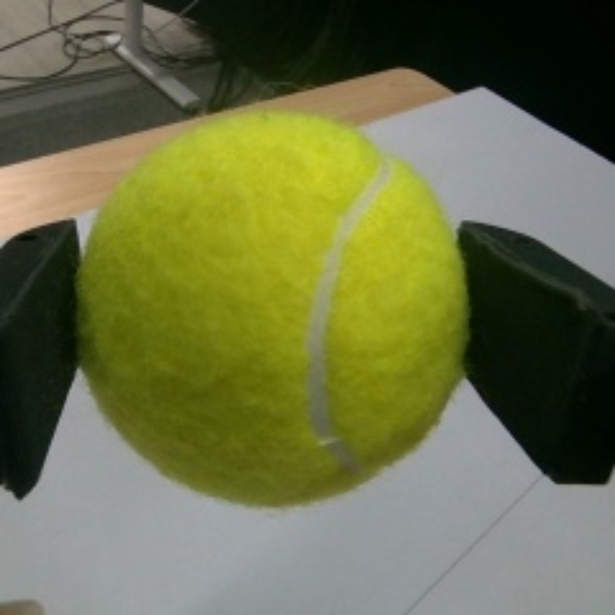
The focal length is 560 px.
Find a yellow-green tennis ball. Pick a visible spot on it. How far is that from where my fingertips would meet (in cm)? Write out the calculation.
Where the fingertips would meet: at (255, 283), depth ≈ 10.8 cm
Yellow-green tennis ball: at (272, 301), depth ≈ 7.9 cm
Forward = object depth - fingertip depth = 7.9 - 10.8 = -2.9 cm
Right of the fingertips ≈ 0.1 cm
Down from the fingertips ≈ 0.4 cm
Total distance = √(forward² + right² + down²) = √((-2.9)² + 0.1² + 0.4²) = 2.9 cm
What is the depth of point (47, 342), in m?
0.09
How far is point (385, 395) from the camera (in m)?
0.09
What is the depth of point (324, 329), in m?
0.08
